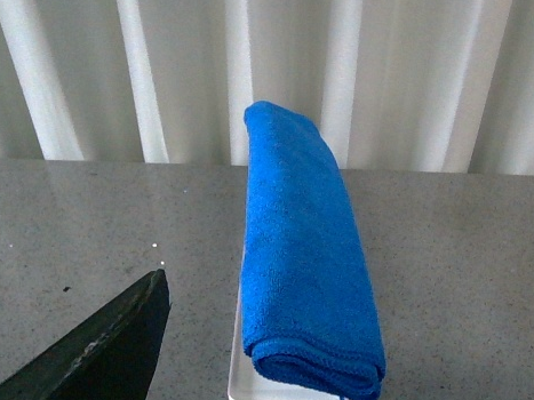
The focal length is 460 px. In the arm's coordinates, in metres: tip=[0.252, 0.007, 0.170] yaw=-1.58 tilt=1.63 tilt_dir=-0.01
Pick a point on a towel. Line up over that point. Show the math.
Towel: pixel (301, 246)
Spot straight below the gripper: below the image
Gap right in the image ≈ -0.009 m
Gap up in the image ≈ 0.204 m
Image right, in the arm's axes = (cos(yaw), sin(yaw)) = (cos(-1.58), sin(-1.58)) = (-0.009, -1.000)
Image up, in the arm's axes = (-sin(yaw), cos(yaw)) = (1.000, -0.009)
Move = gap right × image right + gap up × image up = -0.009 × (-0.009, -1.000) + 0.204 × (1.000, -0.009) = (0.204, 0.007) m
New position = tip + move = (0.252, 0.007) + (0.204, 0.007) = (0.456, 0.014) m
Length of the move = √(0.204² + 0.007²) = 0.204 m
Lined up already (within 0.02 m)? 0.204 ≥ 0.02, so no
